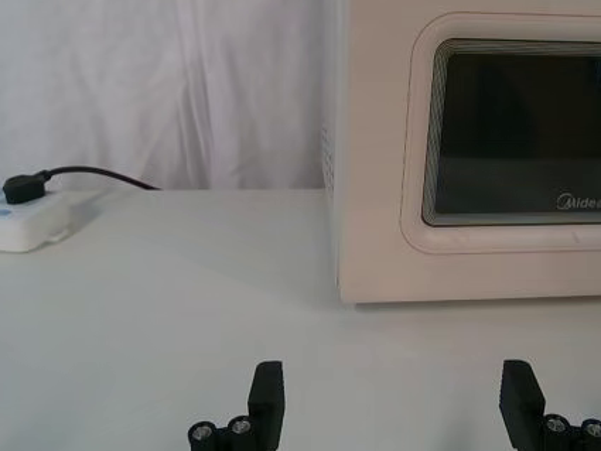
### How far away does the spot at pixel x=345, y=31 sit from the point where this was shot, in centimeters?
Depth: 31.2 centimeters.

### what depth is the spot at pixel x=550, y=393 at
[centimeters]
It's roughly 32.3 centimeters from the lens.

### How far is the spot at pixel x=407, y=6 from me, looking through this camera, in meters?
It's 0.303 meters away.

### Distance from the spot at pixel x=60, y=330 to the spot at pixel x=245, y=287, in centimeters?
Straight line: 12.9 centimeters.

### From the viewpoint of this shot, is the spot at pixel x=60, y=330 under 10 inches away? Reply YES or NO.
NO.

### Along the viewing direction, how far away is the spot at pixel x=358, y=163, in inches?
Approximately 13.6 inches.

